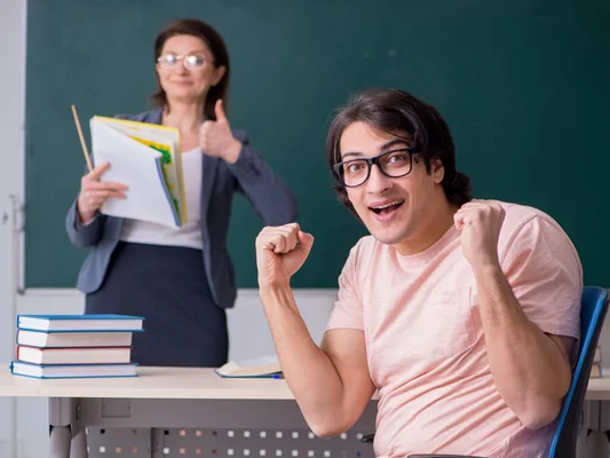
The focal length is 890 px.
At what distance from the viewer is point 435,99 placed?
400 cm

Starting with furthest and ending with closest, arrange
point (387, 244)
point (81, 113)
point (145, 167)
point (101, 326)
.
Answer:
point (81, 113)
point (145, 167)
point (101, 326)
point (387, 244)

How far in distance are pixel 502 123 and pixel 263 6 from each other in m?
1.20

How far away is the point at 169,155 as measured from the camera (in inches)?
103

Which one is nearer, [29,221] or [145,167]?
[145,167]

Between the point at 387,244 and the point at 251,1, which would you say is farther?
the point at 251,1

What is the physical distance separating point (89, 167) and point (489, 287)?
1.60 metres

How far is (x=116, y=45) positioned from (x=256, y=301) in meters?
1.31

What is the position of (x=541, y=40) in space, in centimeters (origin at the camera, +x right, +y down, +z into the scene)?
(107, -85, 403)

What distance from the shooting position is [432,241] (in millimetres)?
1790

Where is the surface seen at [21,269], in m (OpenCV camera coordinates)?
(-1.27, 0.18, 3.96)

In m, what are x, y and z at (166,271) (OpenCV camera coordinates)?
(-0.45, 0.14, 2.89)

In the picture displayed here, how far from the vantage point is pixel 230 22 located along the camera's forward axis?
3.99m

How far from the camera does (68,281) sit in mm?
3951

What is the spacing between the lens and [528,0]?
4038mm

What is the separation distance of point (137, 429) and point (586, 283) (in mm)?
2350

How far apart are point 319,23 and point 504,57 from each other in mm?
846

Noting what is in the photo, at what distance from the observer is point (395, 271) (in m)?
1.80

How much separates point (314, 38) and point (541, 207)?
50.0 inches

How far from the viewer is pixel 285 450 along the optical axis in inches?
94.1

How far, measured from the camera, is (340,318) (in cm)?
191

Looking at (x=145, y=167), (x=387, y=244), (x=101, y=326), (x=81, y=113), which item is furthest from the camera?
(x=81, y=113)

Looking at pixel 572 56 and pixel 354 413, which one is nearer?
pixel 354 413
